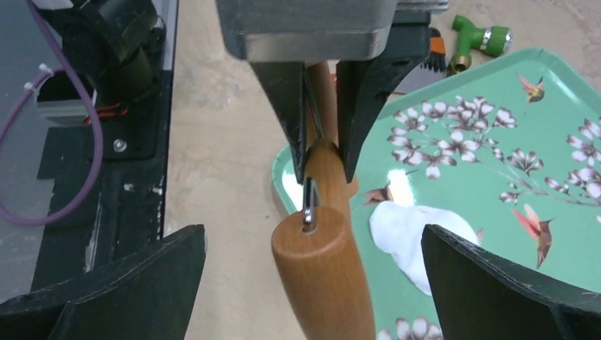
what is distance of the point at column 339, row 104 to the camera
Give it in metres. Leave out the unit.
0.214
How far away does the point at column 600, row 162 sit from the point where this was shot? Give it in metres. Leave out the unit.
0.451
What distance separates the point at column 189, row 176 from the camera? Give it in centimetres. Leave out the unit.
42.0
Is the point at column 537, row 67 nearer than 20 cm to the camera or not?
nope
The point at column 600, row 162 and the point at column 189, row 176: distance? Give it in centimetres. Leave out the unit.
50.4
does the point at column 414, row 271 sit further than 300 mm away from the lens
yep
